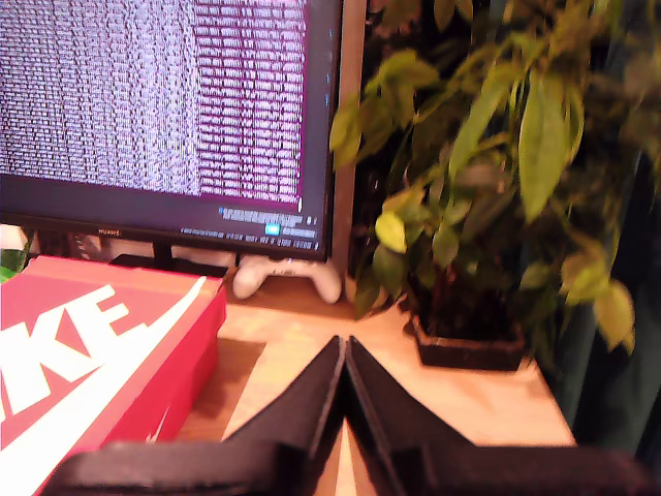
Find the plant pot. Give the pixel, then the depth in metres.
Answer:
(471, 346), 0.537 metres

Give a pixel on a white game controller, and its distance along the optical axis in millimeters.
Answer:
(324, 280), 678 millimeters

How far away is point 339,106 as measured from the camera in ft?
1.628

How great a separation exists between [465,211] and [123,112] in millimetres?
393

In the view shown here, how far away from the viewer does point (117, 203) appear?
57.9 cm

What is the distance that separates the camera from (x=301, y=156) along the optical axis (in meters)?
0.515

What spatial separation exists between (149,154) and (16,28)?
0.640 feet

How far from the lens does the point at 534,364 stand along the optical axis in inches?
22.58

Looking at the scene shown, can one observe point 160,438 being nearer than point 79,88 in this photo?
Yes

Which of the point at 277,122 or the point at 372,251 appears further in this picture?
the point at 372,251

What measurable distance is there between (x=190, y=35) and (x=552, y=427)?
546 millimetres

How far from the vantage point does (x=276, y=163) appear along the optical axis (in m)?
0.523

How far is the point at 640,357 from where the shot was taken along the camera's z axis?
0.648 meters

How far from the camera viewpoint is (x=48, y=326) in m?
0.422

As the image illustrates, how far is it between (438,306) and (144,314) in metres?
0.348

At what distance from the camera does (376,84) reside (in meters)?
0.520

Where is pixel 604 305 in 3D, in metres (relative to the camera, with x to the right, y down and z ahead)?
(0.250, 0.053, 0.440)

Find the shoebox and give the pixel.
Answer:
[94,350]

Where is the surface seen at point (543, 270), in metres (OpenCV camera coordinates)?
(0.211, 0.023, 0.482)

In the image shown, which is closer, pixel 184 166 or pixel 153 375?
pixel 153 375
